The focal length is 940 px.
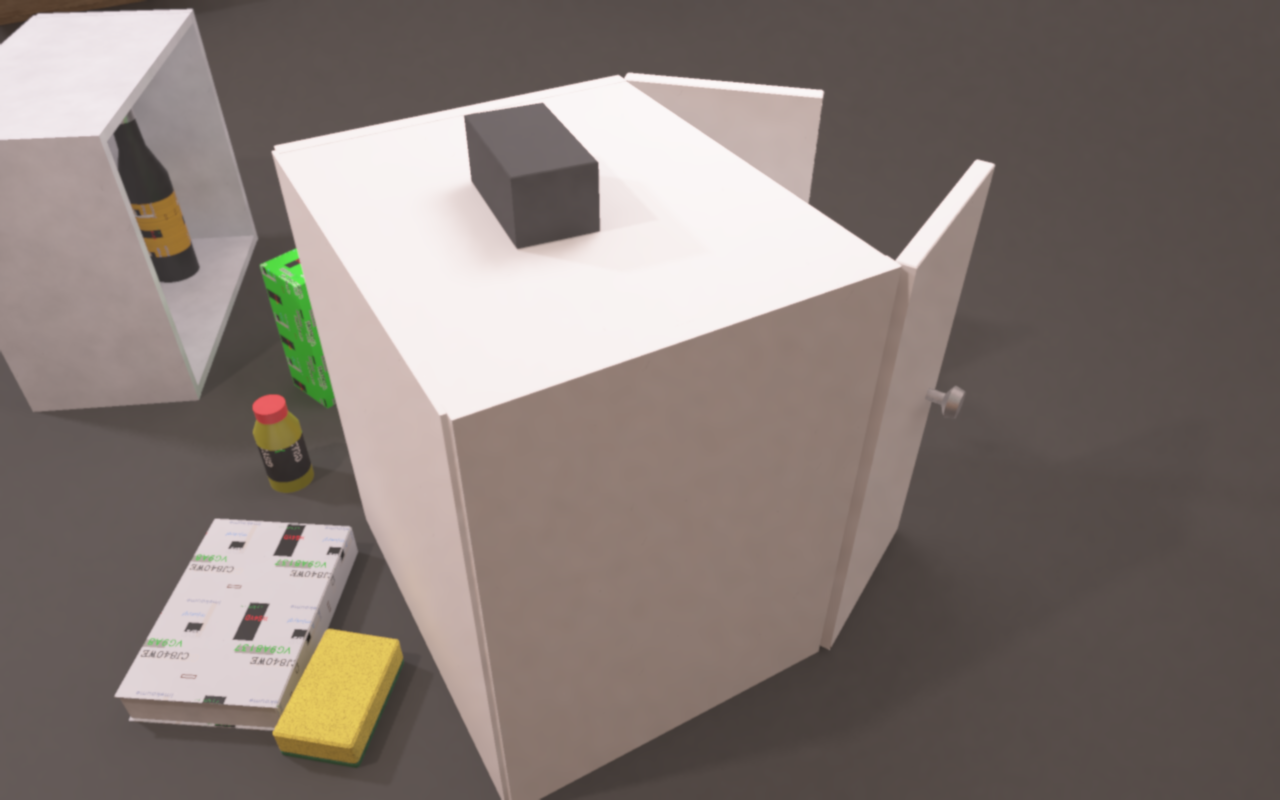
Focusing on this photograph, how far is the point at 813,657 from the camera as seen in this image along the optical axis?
81.9 centimetres

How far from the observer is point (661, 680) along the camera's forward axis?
2.333 feet

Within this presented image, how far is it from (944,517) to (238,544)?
26.85 inches

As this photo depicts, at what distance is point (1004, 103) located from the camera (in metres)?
1.768

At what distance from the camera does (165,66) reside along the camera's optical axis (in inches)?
46.63

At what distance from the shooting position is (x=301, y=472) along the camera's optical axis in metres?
0.961

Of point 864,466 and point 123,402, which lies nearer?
point 864,466

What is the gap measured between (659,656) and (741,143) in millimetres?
437

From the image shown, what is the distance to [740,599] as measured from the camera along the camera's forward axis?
0.703m

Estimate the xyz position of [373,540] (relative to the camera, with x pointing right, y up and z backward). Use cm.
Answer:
(-26.0, -13.7, -91.8)

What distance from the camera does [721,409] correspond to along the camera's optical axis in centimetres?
56.3

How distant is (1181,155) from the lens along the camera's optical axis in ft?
5.254

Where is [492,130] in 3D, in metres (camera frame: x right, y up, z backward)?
(-0.095, 0.173, -0.604)

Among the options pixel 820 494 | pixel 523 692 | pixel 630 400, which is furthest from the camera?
pixel 820 494

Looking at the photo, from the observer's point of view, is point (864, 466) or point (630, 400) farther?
point (864, 466)

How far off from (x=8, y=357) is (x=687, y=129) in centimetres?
78.9

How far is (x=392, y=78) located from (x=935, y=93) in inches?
41.39
